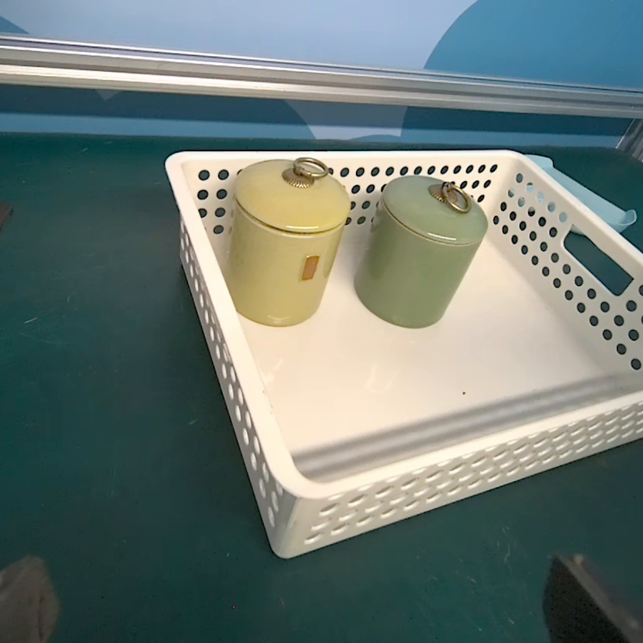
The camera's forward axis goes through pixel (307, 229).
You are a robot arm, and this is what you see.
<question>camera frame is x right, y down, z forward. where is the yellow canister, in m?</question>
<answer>(-0.005, -0.042, 0.325)</answer>
